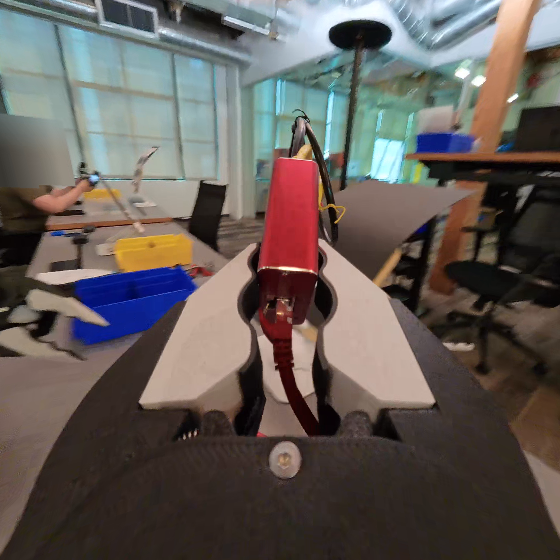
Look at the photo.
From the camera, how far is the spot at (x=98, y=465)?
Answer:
5 centimeters.
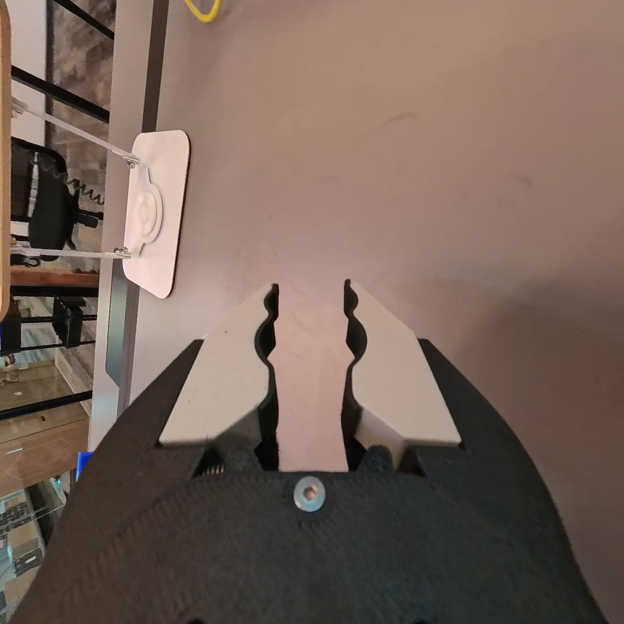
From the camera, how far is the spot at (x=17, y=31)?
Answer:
272 centimeters.
